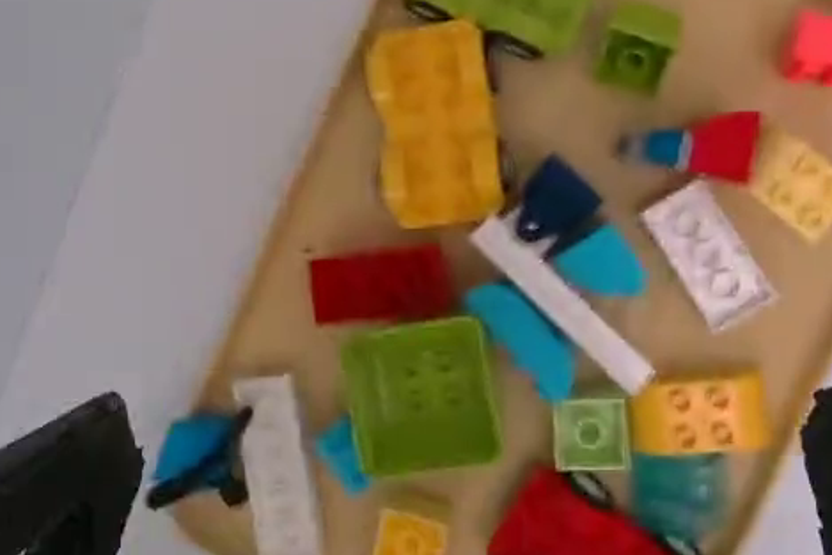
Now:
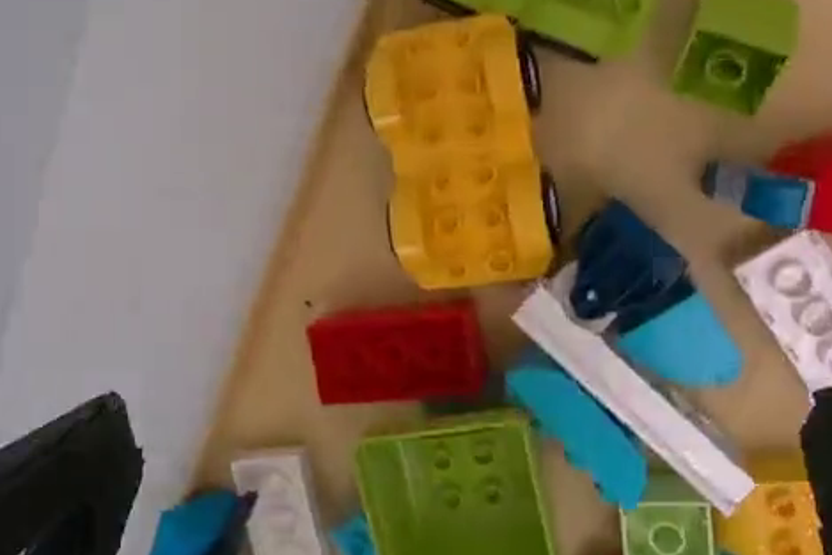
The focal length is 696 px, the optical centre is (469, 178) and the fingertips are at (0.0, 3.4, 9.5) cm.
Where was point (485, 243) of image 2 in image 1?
[453, 191]
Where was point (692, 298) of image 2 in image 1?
[609, 228]
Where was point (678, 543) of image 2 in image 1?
[598, 436]
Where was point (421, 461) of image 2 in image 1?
[394, 365]
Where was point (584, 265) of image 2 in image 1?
[528, 201]
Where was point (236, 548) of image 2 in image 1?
[231, 463]
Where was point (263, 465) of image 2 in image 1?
[257, 389]
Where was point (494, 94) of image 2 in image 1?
[464, 77]
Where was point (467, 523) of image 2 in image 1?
[429, 412]
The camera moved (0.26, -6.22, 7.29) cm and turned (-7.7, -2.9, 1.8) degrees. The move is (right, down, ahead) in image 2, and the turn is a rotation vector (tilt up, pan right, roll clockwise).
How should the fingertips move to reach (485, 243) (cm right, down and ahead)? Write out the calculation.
In image 1: (453, 191)
Lens distortion: small
With the camera's turn undone = (453, 191) rotated by (7.7, 2.9, -1.8) degrees = (487, 97)
Disparity in y = 97 - 243 = -146 px
Pixels from centre = 97 - 178 = -81 px
Depth = (focal length · move down - pixels from centre · move ahead) / disparity = (696 · (-6.22) - (-81) · 7.29) / (-146) = (-4329.12 - (-590.49)) / (-146) = -3738.63 / (-146) = 25.6 cm
Right of the camera = (x - centre x) · depth / focal length = (485 - 469) · 25.6 / 696 = 0.6 cm
Down from the camera = (y - centre y) · depth / focal length = (243 - 178) · 25.6 / 696 = 2.4 cm
Offset = (right, down, depth) - fingertips = (0.6, 2.4, 25.6) - (0.0, 3.4, 9.5) = (0.6, -1.0, 16.1) cm
Between the fingers? no
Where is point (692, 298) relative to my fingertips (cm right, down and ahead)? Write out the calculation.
In image 1: (609, 228)
Lens distortion: small
With the camera's turn undone = (609, 228) rotated by (7.7, 2.9, -1.8) degrees = (646, 129)
Disparity in y = 129 - 298 = -169 px
Pixels from centre = 129 - 178 = -49 px
Depth = (focal length · move down - pixels from centre · move ahead) / disparity = (696 · (-6.22) - (-49) · 7.29) / (-169) = (-4329.12 - (-357.21)) / (-169) = -3971.91 / (-169) = 23.5 cm
Right of the camera = (x - centre x) · depth / focal length = (692 - 469) · 23.5 / 696 = 7.5 cm
Down from the camera = (y - centre y) · depth / focal length = (298 - 178) · 23.5 / 696 = 4.1 cm
Offset = (right, down, depth) - fingertips = (7.5, 4.1, 23.5) - (0.0, 3.4, 9.5) = (7.5, 0.7, 14.0) cm
Between the fingers? no
